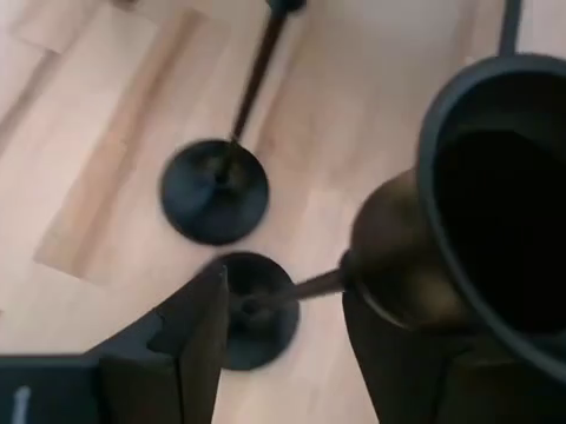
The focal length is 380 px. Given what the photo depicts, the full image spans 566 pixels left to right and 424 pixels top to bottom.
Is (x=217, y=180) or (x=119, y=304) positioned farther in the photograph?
(x=217, y=180)

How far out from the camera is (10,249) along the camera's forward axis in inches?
7.71

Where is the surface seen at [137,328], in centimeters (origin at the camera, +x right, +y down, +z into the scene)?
(-2.6, 2.1, 6.5)

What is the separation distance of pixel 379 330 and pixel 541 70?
0.06 metres

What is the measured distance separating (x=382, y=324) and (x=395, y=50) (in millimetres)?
291

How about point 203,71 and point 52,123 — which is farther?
point 203,71

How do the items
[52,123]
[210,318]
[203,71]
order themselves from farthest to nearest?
[203,71]
[52,123]
[210,318]

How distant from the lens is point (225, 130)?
25.4 centimetres

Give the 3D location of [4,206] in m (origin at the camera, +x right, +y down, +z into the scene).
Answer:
(-0.156, -0.003, 0.200)

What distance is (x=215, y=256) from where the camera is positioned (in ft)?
0.75

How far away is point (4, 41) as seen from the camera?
225mm

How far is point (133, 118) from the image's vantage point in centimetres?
23.7

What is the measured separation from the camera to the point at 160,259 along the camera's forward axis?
219mm

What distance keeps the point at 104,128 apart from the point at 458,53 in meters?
0.29

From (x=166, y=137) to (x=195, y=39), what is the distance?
79 millimetres

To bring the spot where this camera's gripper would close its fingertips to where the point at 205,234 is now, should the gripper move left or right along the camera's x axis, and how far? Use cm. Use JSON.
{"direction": "left", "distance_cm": 4.8}

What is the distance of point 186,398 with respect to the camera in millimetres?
62

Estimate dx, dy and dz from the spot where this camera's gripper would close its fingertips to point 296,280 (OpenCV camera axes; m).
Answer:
(0.007, 0.023, 0.131)

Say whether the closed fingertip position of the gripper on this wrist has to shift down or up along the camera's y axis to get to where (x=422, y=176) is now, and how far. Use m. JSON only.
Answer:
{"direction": "up", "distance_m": 0.025}

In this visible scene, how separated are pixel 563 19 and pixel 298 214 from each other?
13.76 inches

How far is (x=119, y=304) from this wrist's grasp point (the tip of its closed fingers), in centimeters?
13.7

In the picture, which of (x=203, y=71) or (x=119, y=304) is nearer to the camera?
(x=119, y=304)

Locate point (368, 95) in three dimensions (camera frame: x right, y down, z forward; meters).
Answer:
(0.064, -0.088, 0.297)

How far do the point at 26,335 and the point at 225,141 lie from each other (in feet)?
0.52

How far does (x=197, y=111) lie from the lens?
0.824ft

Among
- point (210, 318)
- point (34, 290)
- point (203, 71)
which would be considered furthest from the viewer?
point (203, 71)

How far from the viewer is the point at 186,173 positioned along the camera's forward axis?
0.760ft
